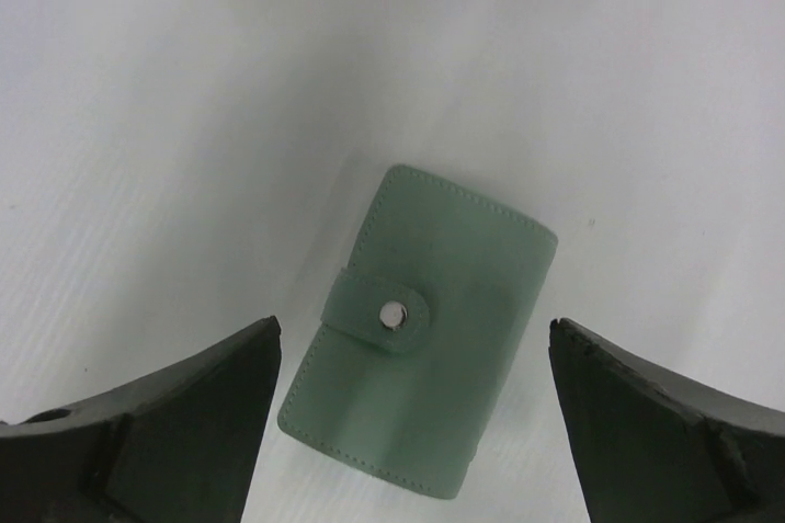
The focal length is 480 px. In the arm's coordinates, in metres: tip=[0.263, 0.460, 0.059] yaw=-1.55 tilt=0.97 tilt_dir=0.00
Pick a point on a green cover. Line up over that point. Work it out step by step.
Green cover: at (393, 391)
Spot straight below the gripper: (409, 317)
Error right in the picture ~ -0.006 m
Error up in the picture ~ -0.025 m
Picture right, in the arm's axes = (cos(yaw), sin(yaw)) = (cos(-1.55), sin(-1.55)) = (0.021, -1.000)
Picture up, in the arm's axes = (-sin(yaw), cos(yaw)) = (1.000, 0.021)
Move = error right * picture right + error up * picture up = -0.006 * (0.021, -1.000) + (-0.025) * (1.000, 0.021) = (-0.025, 0.005) m
Goal = tip + move = (0.263, 0.460) + (-0.025, 0.005) = (0.238, 0.465) m
Length of the move = sqrt((-0.025)**2 + 0.005**2) = 0.025 m
Lined up already (within 0.02 m)? 0.025 >= 0.02, so no
